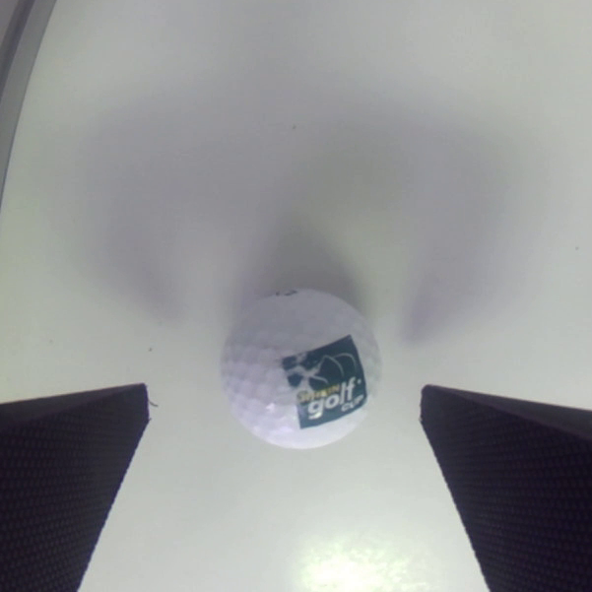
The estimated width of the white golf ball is 3.9 centimetres.
